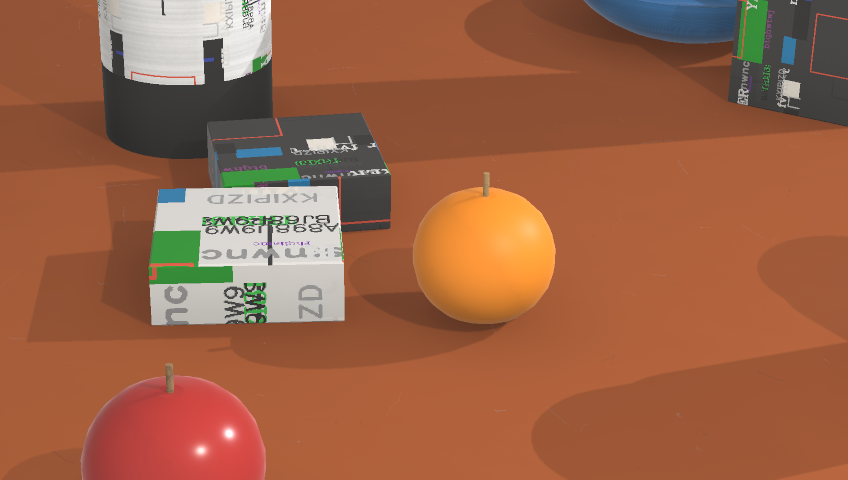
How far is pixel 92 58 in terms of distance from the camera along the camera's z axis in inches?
41.79

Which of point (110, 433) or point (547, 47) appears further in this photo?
point (547, 47)

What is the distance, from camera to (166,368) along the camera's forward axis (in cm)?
60.4

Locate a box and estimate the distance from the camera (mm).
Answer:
[247, 256], 766 mm

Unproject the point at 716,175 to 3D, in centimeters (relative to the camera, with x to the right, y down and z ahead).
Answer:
(14.7, -3.2, 92.3)

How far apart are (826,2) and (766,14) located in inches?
1.35

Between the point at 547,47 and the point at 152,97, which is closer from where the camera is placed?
the point at 152,97

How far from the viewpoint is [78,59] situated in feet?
3.48

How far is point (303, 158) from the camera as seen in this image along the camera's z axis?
86.1 cm

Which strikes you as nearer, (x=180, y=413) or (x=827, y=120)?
(x=180, y=413)

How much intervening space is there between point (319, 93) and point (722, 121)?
222 millimetres

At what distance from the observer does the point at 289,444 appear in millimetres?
687

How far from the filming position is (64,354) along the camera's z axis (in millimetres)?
747

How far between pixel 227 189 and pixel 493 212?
14.1 centimetres

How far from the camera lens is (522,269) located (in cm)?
74.7

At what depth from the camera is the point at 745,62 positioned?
3.282 ft

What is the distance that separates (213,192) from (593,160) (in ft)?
0.70

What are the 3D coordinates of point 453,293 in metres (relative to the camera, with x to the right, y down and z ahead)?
(0.012, 0.022, 0.750)
